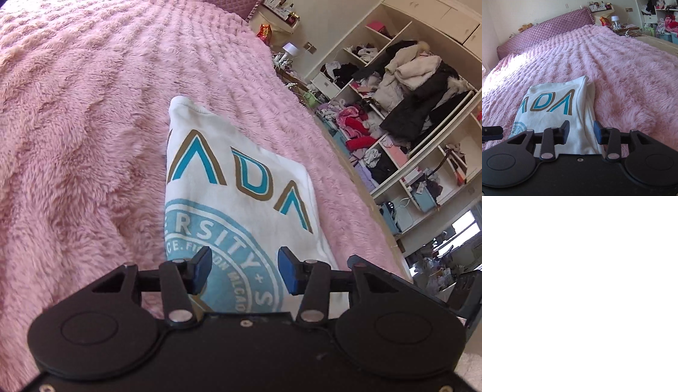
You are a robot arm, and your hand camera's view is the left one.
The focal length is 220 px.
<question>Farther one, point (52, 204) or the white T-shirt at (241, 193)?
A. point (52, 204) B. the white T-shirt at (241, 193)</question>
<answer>B</answer>
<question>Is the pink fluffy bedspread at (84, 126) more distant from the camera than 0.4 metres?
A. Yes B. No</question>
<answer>B</answer>
